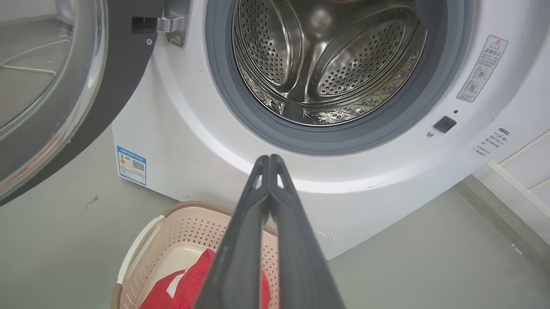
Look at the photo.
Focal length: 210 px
The machine at pixel (x=180, y=142) is at a depth of 0.404 meters.
The basket at pixel (x=171, y=224) and the machine at pixel (x=180, y=142) are 0.166 meters apart.
The distance of the surface at (x=175, y=168) from the surface at (x=499, y=59) is about 0.559 meters.
